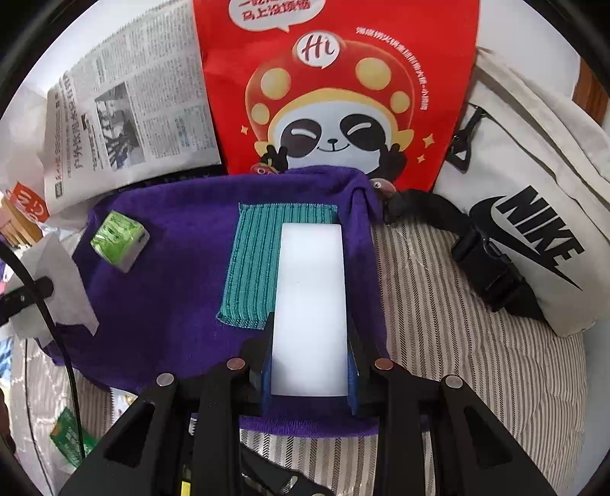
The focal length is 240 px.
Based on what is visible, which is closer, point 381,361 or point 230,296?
point 381,361

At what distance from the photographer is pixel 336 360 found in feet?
0.286

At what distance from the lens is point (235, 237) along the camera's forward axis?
0.192m

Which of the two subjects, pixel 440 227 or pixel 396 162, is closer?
pixel 396 162

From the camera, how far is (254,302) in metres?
0.162

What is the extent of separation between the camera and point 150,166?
0.207 meters

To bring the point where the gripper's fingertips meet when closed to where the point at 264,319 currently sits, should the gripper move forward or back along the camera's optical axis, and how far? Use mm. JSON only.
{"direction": "forward", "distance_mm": 27}

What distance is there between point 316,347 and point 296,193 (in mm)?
161

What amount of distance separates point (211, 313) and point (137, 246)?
0.120 metres

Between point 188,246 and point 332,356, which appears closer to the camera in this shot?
point 332,356

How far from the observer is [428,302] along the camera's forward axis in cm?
17.9

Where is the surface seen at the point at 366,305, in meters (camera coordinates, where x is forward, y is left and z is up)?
(0.145, -0.036, -0.029)

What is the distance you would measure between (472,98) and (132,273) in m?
0.367

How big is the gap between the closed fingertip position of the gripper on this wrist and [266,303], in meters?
0.045

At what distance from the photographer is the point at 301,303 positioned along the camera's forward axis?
97mm

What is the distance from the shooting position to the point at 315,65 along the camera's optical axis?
13.7 centimetres

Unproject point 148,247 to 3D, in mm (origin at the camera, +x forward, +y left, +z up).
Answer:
(210, 174, 13)

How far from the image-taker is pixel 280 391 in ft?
0.277

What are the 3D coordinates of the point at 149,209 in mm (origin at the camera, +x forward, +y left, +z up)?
(224, 188, 58)

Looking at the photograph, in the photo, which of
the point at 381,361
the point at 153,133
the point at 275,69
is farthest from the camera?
the point at 153,133

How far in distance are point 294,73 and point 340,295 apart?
0.171 m

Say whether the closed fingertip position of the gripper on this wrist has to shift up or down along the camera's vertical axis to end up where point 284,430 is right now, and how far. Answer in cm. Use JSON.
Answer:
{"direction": "down", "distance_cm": 7.4}

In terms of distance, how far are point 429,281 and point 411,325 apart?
47mm

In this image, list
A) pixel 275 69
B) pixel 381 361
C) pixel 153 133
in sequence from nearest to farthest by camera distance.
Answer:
pixel 381 361, pixel 275 69, pixel 153 133

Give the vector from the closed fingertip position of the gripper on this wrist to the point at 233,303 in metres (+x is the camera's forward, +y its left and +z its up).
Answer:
(0.032, 0.056, 0.004)

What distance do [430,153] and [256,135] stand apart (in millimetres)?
165

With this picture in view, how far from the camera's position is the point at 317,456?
116 mm
